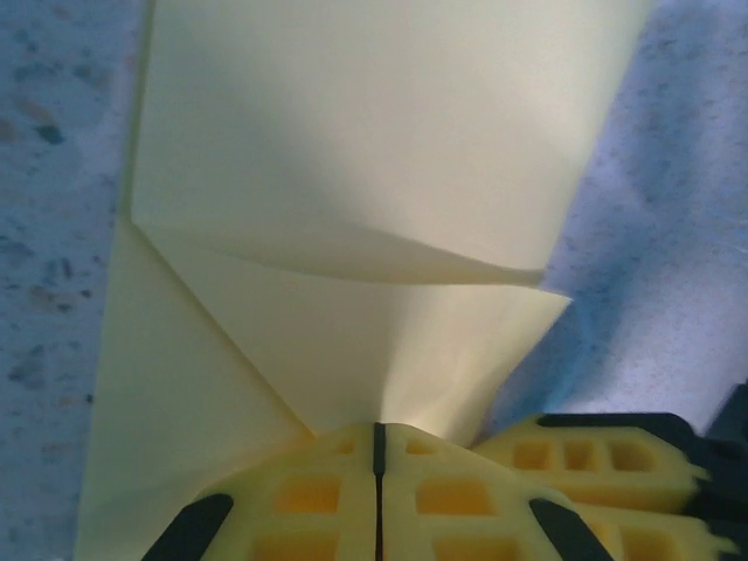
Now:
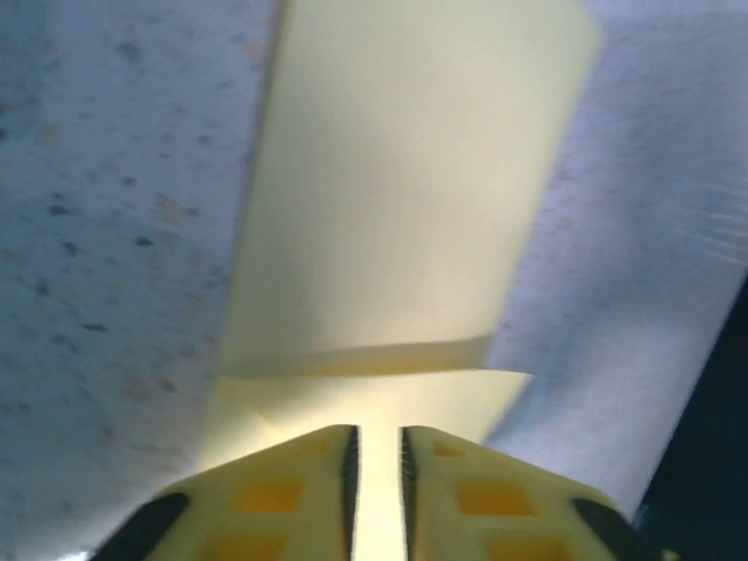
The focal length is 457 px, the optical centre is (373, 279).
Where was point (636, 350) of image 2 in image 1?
[692, 339]
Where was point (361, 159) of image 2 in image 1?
out of view
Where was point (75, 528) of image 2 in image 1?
out of view
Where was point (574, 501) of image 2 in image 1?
on the gripper
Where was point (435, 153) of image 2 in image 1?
out of view
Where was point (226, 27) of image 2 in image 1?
out of view
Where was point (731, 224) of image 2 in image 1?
out of view
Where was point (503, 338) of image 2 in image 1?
[565, 262]
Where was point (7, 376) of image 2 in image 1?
out of view
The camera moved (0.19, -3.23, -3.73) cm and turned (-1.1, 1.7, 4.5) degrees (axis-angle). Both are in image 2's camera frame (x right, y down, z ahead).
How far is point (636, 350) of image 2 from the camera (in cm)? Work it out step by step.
Match in image 1: (692, 339)
Lens distortion: small
Corrected for the turn = (692, 339) rotated by (1.1, -1.7, -4.5) degrees = (675, 305)
Shift in y = 305 - 350 = -45 px
Pixels from centre = 305 - 279 = 26 px
Depth = (focal length × move down - pixels from centre × move ahead) / shift = (457 × (-3.23) - 26 × (-3.73)) / (-45) = (-1476.11 - (-96.98)) / (-45) = -1379.13 / (-45) = 30.6 cm
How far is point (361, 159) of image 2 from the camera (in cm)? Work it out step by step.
Match in image 1: out of view, so can't triangulate
Depth by eye ≈ 9.3 cm
